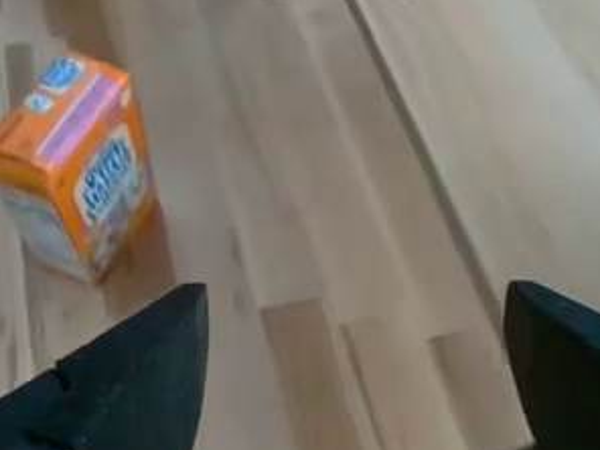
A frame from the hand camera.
farther of the surface at (21, 345) and the surface at (161, 49): surface at (161, 49)
depth excess of the surface at (181, 31) over the surface at (244, 420) (centimeters): 13.7
camera-to-surface at (165, 167) distance (centimeters): 44.5
the surface at (232, 57) minus the surface at (580, 321) depth (centimeters): 40.8
